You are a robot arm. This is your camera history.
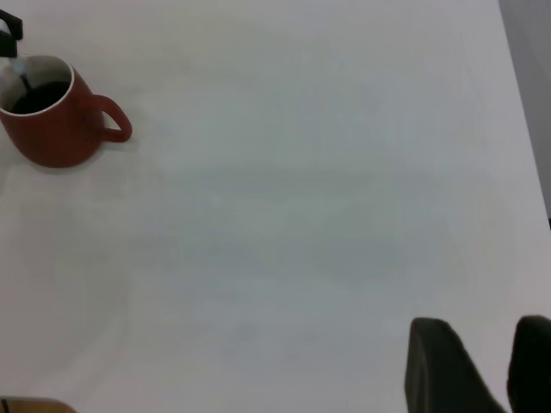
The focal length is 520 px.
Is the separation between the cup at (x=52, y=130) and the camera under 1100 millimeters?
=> Yes
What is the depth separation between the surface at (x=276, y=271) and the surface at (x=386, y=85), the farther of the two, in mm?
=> 114 millimeters
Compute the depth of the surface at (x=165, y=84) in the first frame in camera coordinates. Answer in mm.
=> 631 millimeters
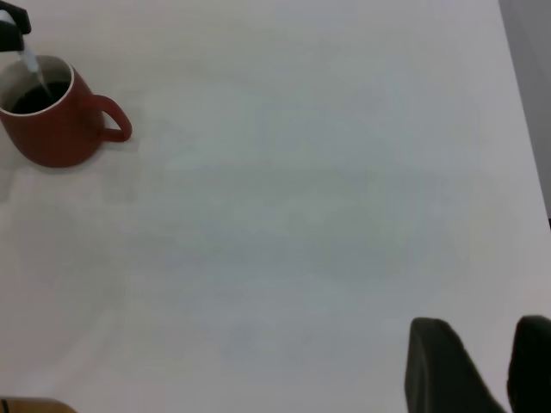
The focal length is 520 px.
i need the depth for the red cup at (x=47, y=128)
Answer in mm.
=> 517 millimeters
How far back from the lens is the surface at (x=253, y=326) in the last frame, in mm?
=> 485 millimeters
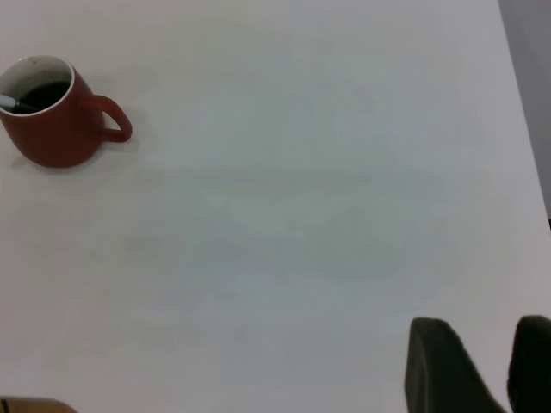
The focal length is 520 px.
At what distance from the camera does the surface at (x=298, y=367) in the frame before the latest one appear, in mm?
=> 467 millimeters
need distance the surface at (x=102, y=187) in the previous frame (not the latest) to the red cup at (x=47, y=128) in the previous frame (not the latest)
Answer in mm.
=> 81 millimeters
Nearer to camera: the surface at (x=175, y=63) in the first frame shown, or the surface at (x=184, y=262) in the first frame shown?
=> The surface at (x=184, y=262) in the first frame shown
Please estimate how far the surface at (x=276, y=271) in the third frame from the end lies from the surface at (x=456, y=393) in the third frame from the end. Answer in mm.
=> 422 millimeters
